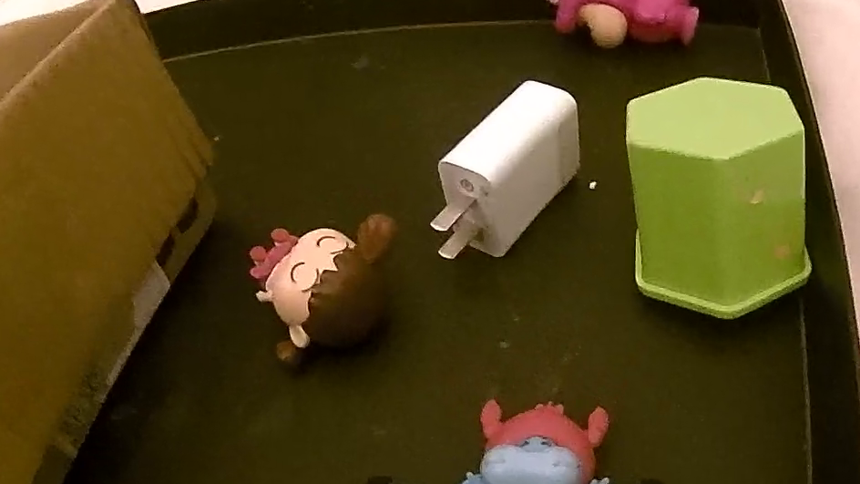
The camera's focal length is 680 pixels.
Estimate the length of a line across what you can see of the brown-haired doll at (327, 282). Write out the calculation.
Physical size ≈ 3.4 cm
Endpoints: (319, 228), (337, 347)
Size in pixels = √((337 - 319)² + (347 - 228)²) = 120 px
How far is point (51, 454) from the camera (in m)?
0.155
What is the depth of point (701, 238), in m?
0.161
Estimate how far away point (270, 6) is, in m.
0.302
